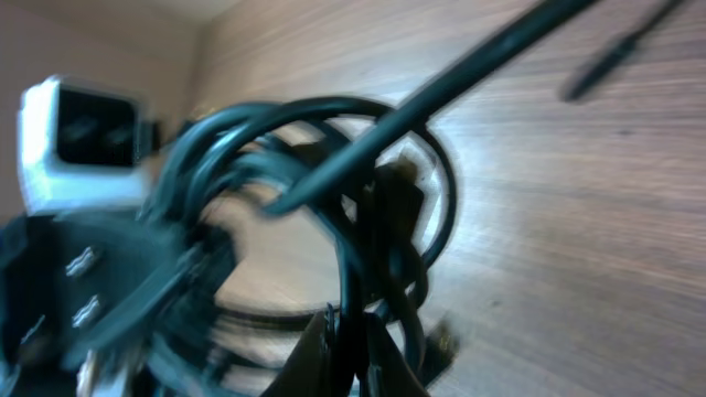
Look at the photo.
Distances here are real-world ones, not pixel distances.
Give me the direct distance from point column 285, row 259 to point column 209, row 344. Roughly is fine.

38cm or so.

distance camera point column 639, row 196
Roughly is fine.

24cm or so.

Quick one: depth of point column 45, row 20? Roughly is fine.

About 71cm from the camera.

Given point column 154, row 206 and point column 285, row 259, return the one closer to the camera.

Point column 154, row 206 is closer to the camera.

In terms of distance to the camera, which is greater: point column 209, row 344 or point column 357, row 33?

Point column 357, row 33 sits farther back.

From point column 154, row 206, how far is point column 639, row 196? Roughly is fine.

Close to 30cm.

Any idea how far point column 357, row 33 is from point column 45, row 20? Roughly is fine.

They're about 67cm apart.

